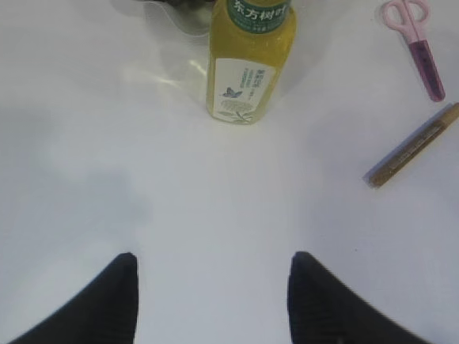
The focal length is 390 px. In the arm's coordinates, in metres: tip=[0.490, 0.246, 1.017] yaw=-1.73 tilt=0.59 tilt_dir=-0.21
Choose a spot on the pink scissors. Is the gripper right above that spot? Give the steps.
Pink scissors: pixel (410, 28)
Spot straight below the gripper: (199, 270)
Offset right in the image: about 0.218 m
Offset up in the image: about 0.252 m
Image right, in the arm's axes = (cos(yaw), sin(yaw)) = (cos(-1.73), sin(-1.73)) = (-0.159, -0.987)
Image up, in the arm's axes = (-sin(yaw), cos(yaw)) = (0.987, -0.159)
Move = offset right * image right + offset up * image up = 0.218 * (-0.159, -0.987) + 0.252 * (0.987, -0.159) = (0.214, -0.255) m
New position = tip + move = (0.490, 0.246) + (0.214, -0.255) = (0.704, -0.009) m
Length of the move = sqrt(0.214^2 + (-0.255)^2) = 0.333 m
Lined up (within 0.02 m)? 0.333 >= 0.02, so no
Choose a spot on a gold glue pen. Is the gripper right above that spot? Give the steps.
Gold glue pen: pixel (398, 160)
Spot straight below the gripper: (199, 270)
Offset right in the image: about 0.190 m
Offset up in the image: about 0.106 m
Image right, in the arm's axes = (cos(yaw), sin(yaw)) = (cos(-1.73), sin(-1.73)) = (-0.159, -0.987)
Image up, in the arm's axes = (-sin(yaw), cos(yaw)) = (0.987, -0.159)
Move = offset right * image right + offset up * image up = 0.190 * (-0.159, -0.987) + 0.106 * (0.987, -0.159) = (0.074, -0.204) m
New position = tip + move = (0.490, 0.246) + (0.074, -0.204) = (0.564, 0.042) m
Length of the move = sqrt(0.074^2 + (-0.204)^2) = 0.217 m
Lined up (within 0.02 m)? 0.217 >= 0.02, so no
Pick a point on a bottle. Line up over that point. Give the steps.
Bottle: pixel (252, 33)
Spot straight below the gripper: (199, 270)
Offset right in the image: about 0.029 m
Offset up in the image: about 0.149 m
Image right, in the arm's axes = (cos(yaw), sin(yaw)) = (cos(-1.73), sin(-1.73)) = (-0.159, -0.987)
Image up, in the arm's axes = (-sin(yaw), cos(yaw)) = (0.987, -0.159)
Move = offset right * image right + offset up * image up = 0.029 * (-0.159, -0.987) + 0.149 * (0.987, -0.159) = (0.142, -0.052) m
New position = tip + move = (0.490, 0.246) + (0.142, -0.052) = (0.632, 0.194) m
Length of the move = sqrt(0.142^2 + (-0.052)^2) = 0.151 m
Lined up before the move (within 0.02 m)? 0.151 >= 0.02, so no
